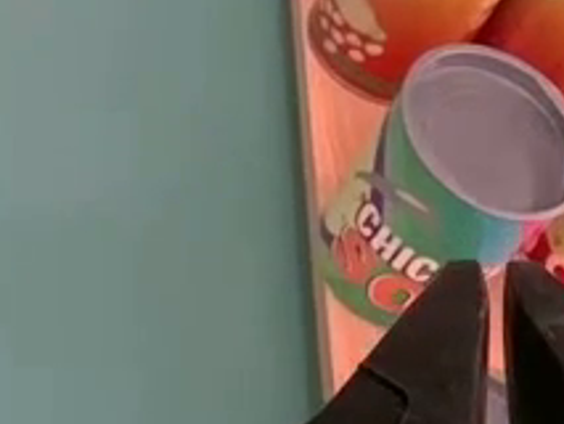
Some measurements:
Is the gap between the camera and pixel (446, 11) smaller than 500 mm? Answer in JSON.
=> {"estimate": true}
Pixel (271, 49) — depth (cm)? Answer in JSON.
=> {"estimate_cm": 41.7}
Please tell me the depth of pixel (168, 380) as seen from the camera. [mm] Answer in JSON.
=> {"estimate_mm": 322}
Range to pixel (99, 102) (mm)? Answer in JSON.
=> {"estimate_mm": 376}
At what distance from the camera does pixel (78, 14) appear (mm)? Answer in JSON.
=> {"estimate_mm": 396}
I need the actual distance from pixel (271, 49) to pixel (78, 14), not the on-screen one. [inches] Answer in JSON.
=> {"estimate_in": 3.4}
